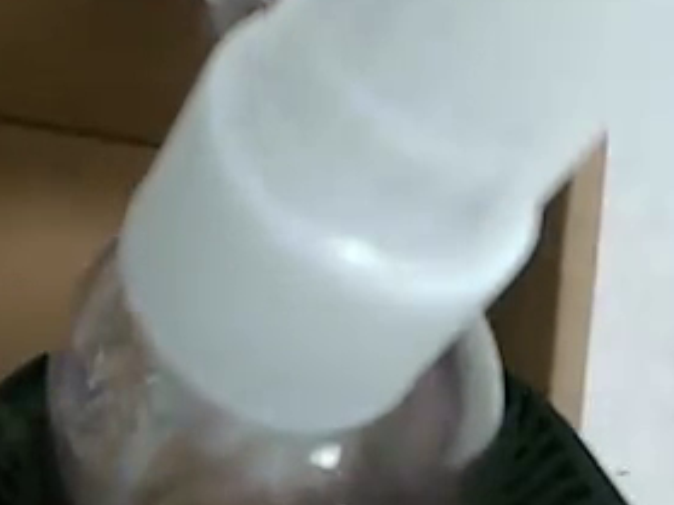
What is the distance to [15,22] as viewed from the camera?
0.586 feet

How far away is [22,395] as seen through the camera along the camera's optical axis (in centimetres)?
12.2

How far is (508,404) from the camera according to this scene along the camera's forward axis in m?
0.126

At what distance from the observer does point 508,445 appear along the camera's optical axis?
0.390 ft

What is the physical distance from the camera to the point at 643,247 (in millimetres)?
205

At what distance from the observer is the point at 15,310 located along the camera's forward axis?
0.193 meters

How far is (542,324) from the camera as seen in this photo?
142mm

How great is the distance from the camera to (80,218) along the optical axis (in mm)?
200

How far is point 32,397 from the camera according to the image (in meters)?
0.122

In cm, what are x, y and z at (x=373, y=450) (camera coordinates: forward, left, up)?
(11.0, -0.4, -2.0)
